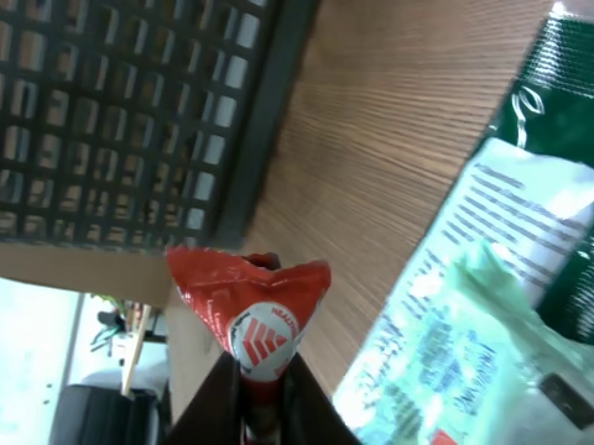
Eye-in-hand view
[request] Which sits further from the lens, the red sachet at pixel 250,308 or the point at 166,303?
[reply] point at 166,303
[request] Which sits further from the lens, the point at 66,288 or the point at 102,391?
[reply] point at 102,391
[request] Which sits further from the lens, the point at 410,85 or the point at 489,120?
[reply] point at 410,85
